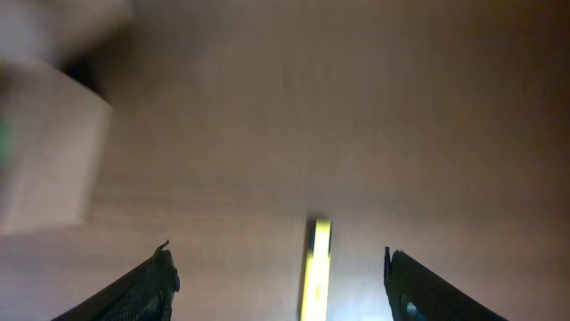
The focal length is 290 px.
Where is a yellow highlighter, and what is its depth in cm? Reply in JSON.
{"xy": [317, 259], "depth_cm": 30.5}
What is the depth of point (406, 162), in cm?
33.9
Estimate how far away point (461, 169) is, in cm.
34.5
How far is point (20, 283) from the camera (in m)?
0.291
